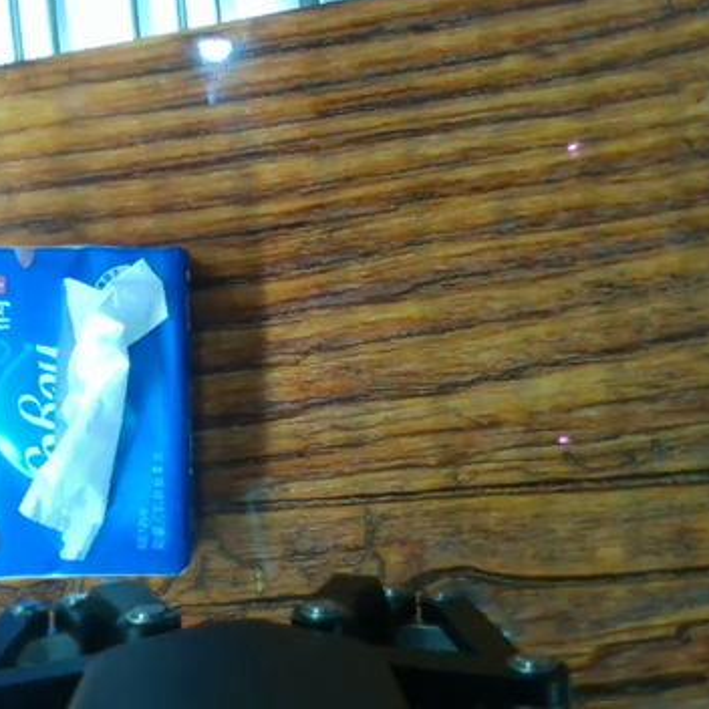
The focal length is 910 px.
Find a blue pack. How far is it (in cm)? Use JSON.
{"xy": [77, 454], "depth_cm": 37.2}
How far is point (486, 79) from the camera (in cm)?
42.1
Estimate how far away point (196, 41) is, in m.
0.43
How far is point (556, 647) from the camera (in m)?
0.41
